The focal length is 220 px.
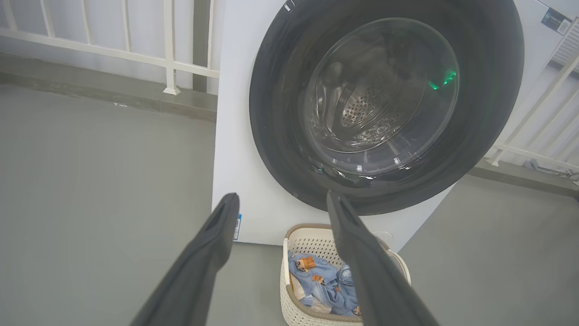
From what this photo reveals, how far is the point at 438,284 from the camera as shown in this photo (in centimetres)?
66.2

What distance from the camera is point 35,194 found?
56.9 cm

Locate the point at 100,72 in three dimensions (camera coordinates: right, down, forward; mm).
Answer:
(-864, -397, 1009)

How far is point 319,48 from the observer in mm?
350

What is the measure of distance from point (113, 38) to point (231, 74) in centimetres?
90.8

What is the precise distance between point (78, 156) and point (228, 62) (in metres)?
0.704

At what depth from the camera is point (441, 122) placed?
0.437m

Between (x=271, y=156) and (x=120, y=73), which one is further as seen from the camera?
(x=120, y=73)

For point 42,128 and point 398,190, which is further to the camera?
point 42,128

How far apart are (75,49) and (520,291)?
1.925 metres

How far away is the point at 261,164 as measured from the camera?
460 millimetres

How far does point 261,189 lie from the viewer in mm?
499

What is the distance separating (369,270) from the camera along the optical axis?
0.069 meters

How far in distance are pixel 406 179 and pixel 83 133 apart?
1063mm

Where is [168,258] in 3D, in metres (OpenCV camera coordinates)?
(-0.284, 0.239, 0.529)

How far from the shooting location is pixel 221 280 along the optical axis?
0.523m

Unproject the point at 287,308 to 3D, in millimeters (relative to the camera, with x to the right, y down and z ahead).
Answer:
(1, 299, 442)

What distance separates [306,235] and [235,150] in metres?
0.290

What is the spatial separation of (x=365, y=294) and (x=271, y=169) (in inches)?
14.72

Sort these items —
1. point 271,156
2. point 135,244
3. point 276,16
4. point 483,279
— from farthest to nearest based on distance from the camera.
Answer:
1. point 483,279
2. point 135,244
3. point 271,156
4. point 276,16

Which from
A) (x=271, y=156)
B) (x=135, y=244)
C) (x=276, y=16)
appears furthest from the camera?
(x=135, y=244)

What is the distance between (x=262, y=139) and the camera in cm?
39.7

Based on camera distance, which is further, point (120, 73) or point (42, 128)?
point (120, 73)
